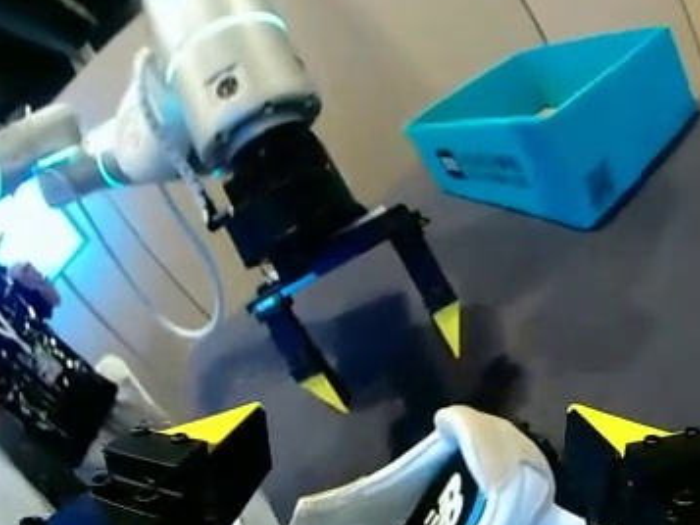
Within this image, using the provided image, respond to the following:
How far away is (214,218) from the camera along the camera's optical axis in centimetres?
28.4

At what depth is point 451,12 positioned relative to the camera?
5.499 ft

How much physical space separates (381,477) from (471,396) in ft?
0.487

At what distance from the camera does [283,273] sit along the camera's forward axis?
0.281m

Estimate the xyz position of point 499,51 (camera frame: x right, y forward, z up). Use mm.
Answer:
(698, 1746, 1048)

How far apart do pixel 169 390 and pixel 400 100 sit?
1769 millimetres

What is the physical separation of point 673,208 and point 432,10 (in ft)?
5.803

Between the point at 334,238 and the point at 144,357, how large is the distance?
5.914ft

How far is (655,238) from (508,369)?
0.652 feet

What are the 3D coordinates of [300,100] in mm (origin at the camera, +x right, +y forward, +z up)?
(-34, 254, 104)

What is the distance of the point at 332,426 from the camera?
424 millimetres

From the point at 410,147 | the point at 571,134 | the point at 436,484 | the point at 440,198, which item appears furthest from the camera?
the point at 410,147

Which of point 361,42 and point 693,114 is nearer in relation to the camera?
point 693,114

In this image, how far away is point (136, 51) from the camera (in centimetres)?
153.9

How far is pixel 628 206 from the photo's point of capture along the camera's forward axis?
15.03 inches

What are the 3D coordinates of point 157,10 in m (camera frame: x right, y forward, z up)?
(-0.154, 0.246, 0.186)

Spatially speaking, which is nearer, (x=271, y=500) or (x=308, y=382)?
(x=308, y=382)

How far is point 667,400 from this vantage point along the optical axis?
210mm

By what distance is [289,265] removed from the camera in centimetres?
27.3

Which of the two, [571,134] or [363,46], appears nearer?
[571,134]

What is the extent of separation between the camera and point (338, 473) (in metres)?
0.363

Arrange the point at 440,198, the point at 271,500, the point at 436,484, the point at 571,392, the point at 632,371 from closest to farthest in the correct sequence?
the point at 436,484
the point at 632,371
the point at 571,392
the point at 271,500
the point at 440,198

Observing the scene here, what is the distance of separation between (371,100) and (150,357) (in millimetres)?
1582
